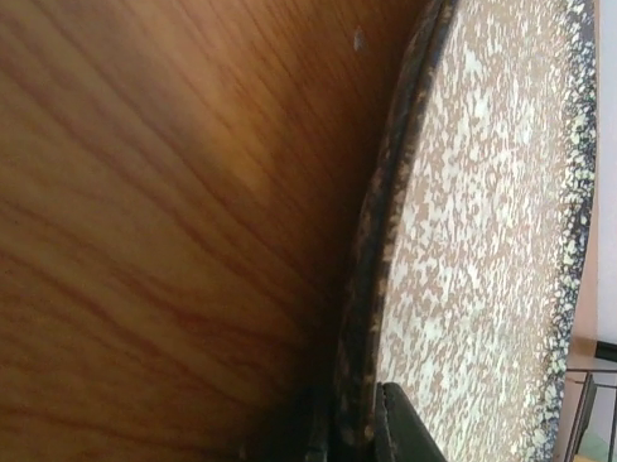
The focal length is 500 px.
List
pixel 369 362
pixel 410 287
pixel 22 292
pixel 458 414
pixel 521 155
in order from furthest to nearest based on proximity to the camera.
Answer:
pixel 521 155, pixel 458 414, pixel 410 287, pixel 369 362, pixel 22 292

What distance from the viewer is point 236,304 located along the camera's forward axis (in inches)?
2.89

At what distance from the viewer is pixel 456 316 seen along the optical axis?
0.142 m

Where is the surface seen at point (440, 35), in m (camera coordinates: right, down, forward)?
(0.023, -0.034, 0.085)

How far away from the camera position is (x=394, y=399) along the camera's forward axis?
0.269ft

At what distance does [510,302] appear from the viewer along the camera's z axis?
0.191m

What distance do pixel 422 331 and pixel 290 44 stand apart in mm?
77

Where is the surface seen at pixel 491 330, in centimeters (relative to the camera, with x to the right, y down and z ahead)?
(6.6, 3.6, 17.5)

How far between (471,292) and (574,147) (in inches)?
5.10

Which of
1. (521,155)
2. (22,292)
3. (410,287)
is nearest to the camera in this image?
(22,292)

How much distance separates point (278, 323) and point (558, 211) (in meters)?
0.202

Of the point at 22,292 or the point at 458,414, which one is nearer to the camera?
the point at 22,292

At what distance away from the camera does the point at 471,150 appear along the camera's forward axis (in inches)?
5.27

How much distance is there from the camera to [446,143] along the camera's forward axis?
0.119 m

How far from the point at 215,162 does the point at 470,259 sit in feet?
0.332

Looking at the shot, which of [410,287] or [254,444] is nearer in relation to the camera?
[254,444]

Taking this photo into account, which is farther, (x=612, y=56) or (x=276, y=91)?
(x=612, y=56)

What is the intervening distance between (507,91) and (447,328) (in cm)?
7.8

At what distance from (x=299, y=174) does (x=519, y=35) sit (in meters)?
0.112

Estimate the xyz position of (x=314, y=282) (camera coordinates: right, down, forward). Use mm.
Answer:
(1, 9, 90)

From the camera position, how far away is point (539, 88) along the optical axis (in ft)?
0.596

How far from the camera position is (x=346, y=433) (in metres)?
0.073

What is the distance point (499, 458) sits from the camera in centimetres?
20.5
